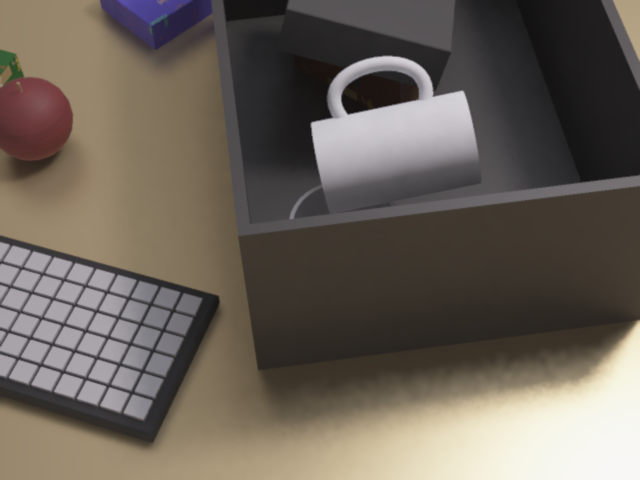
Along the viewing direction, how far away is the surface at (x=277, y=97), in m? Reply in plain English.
The camera is 1.027 metres from the surface at (x=277, y=97).

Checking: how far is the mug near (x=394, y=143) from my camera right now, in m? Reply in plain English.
That's 0.792 metres.

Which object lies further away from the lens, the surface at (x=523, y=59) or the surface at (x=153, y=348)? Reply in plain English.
The surface at (x=523, y=59) is farther.

